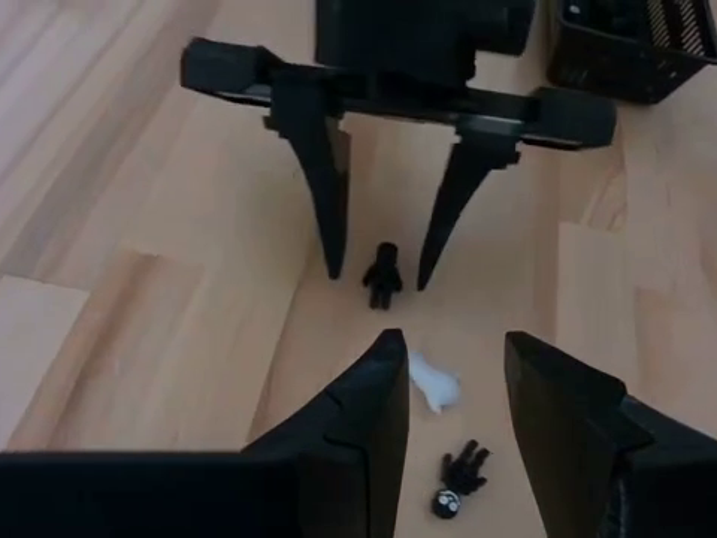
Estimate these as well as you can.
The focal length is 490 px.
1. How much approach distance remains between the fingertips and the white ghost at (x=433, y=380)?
105 mm
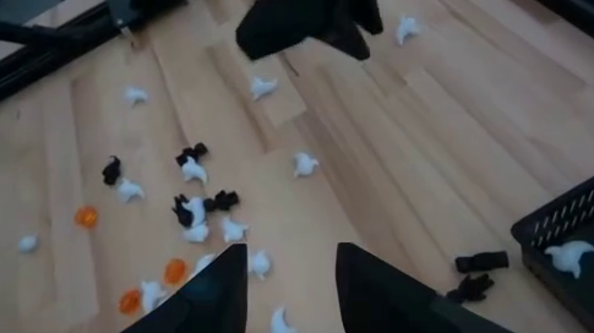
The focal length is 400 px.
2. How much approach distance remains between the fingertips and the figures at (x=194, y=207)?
269 mm
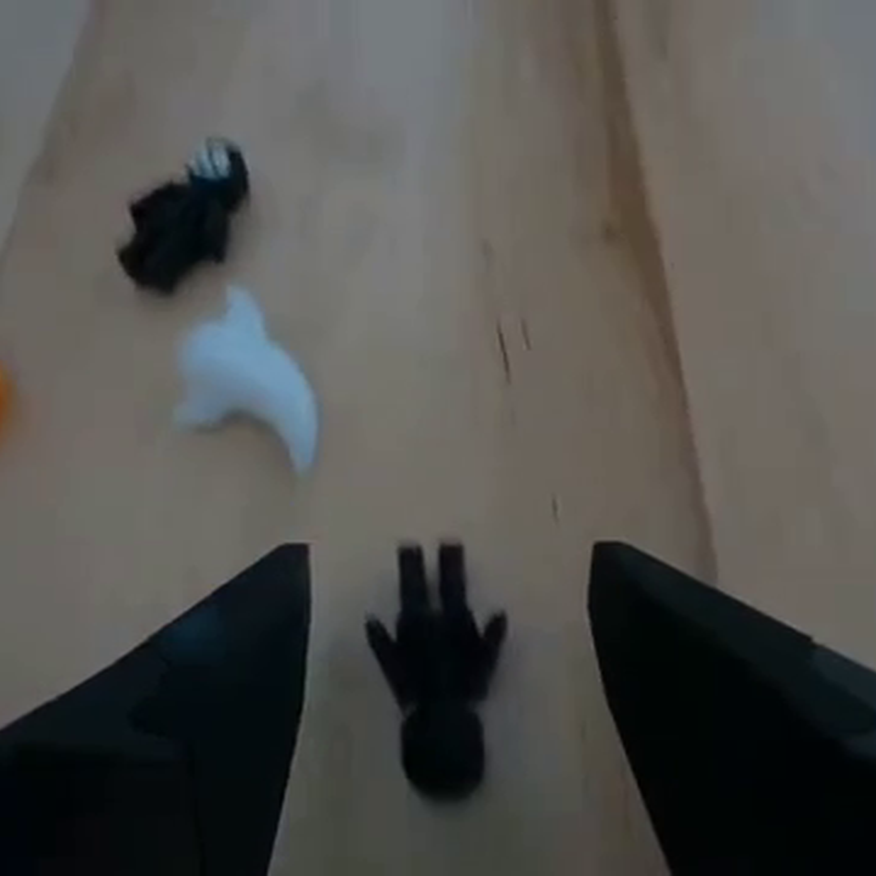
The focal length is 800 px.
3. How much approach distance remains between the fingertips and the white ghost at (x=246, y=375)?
44 mm
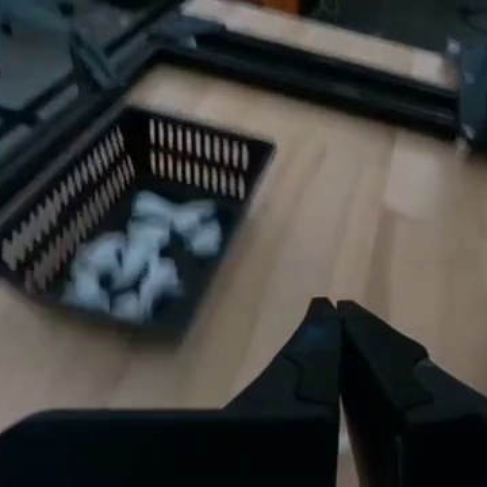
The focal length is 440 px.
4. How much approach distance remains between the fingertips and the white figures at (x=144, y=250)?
158 mm
